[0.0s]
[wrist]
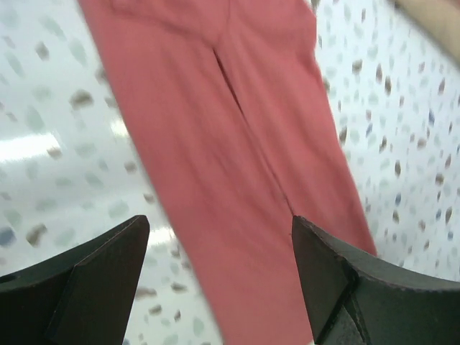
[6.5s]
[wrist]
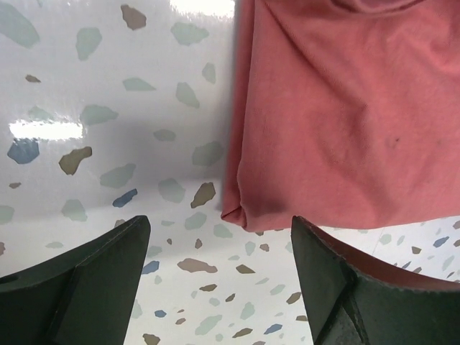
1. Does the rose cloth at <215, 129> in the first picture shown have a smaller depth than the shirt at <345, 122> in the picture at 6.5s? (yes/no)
no
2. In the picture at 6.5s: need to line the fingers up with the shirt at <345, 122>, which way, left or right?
right
